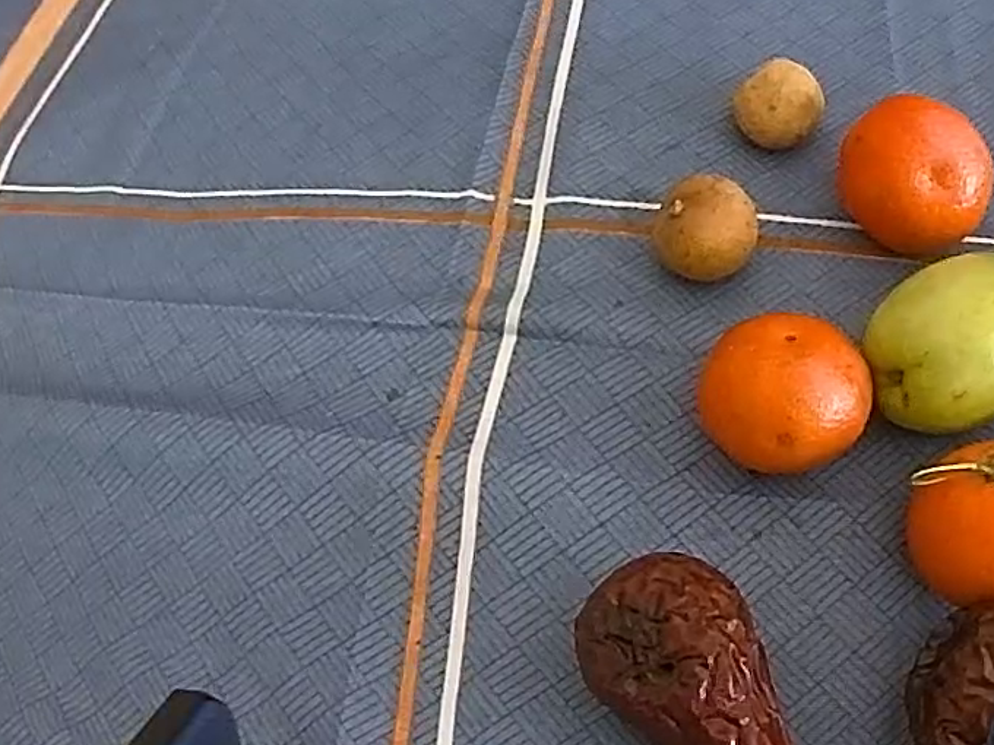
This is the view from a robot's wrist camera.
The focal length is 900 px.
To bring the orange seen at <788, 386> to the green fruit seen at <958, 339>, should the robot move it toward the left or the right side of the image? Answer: right
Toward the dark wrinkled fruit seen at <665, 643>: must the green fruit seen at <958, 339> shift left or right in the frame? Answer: left
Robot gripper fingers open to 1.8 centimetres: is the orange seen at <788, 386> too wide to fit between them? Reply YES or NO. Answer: YES
